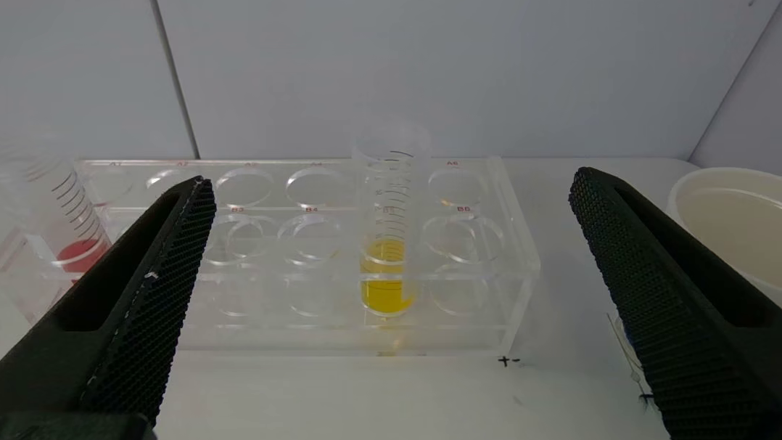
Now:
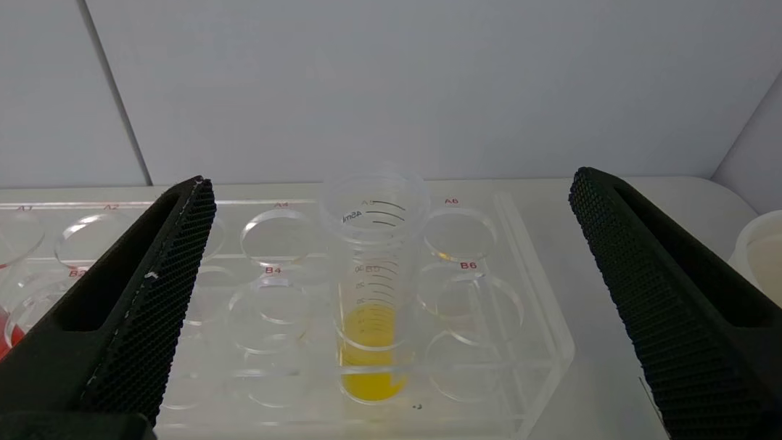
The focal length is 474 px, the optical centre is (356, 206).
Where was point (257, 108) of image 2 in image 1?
[292, 92]
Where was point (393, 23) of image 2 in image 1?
[408, 21]
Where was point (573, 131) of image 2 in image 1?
[563, 116]
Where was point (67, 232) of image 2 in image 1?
[148, 183]
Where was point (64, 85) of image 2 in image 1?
[133, 70]
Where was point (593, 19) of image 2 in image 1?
[578, 18]
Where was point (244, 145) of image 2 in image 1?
[280, 124]
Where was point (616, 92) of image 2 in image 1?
[601, 81]
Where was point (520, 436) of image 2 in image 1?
[504, 348]
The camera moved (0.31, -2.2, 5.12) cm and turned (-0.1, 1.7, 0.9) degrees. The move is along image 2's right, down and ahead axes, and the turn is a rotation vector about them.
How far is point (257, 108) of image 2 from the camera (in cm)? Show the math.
Match in image 1: (292, 92)
Lens distortion: small
Corrected for the turn = (292, 92) rotated by (0.1, -1.7, -0.9) degrees = (276, 92)
Disparity in x = 276 - 257 = 19 px
Pixels from centre = 276 - 356 = -80 px
Depth = (focal length * move right - pixels from centre * move ahead) / disparity = (474 * 0.31 - (-80) * 5.12) / 19 = (146.94 - (-409.6)) / 19 = 556.54 / 19 = 29.3 cm
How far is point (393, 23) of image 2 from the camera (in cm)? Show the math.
Match in image 1: (408, 21)
Lens distortion: small
Corrected for the turn = (408, 21) rotated by (0.1, -1.7, -0.9) degrees = (391, 20)
Disparity in y = 20 - 23 = -3 px, too small to triangulate
Depth by eye ≈ 25.6 cm
